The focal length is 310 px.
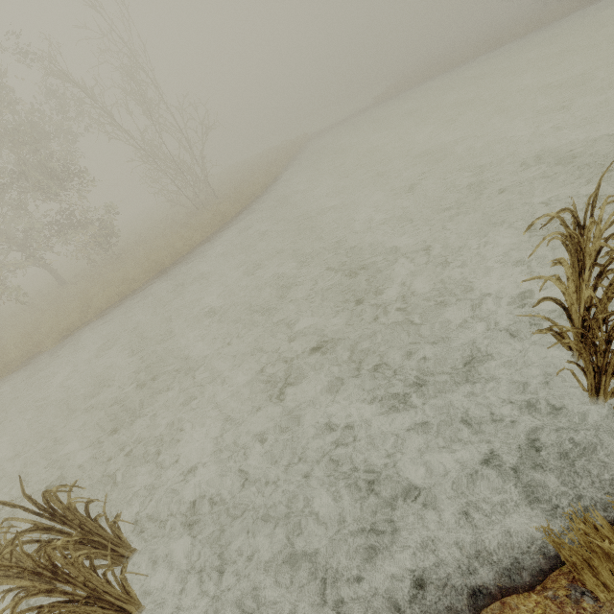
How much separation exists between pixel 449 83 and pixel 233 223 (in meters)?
20.2

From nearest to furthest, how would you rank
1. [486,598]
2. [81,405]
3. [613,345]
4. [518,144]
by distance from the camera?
[486,598] < [613,345] < [81,405] < [518,144]

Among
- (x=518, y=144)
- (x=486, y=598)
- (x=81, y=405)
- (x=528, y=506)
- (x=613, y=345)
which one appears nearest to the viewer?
(x=486, y=598)

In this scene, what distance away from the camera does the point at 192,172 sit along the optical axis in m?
19.9

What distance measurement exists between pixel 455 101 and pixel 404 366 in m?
19.4

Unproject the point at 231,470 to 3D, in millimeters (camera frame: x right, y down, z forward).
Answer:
(-1009, 2192, 4113)

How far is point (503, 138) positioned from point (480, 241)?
6.24m

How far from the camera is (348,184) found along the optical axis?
12695mm

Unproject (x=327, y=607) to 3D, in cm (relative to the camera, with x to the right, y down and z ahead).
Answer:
(18, 256, 262)

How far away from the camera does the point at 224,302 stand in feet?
27.9

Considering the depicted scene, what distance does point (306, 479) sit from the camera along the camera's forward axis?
3582 mm

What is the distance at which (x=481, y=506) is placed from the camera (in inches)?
107

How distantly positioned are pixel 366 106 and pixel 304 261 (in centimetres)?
3406

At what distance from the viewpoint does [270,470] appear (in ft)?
12.7

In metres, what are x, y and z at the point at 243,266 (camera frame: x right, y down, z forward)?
(-2.11, -1.35, 10.16)

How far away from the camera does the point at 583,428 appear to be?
112 inches

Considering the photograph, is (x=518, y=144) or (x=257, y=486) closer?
(x=257, y=486)

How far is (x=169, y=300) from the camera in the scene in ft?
34.4

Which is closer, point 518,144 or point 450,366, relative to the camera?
point 450,366

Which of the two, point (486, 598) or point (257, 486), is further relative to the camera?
point (257, 486)
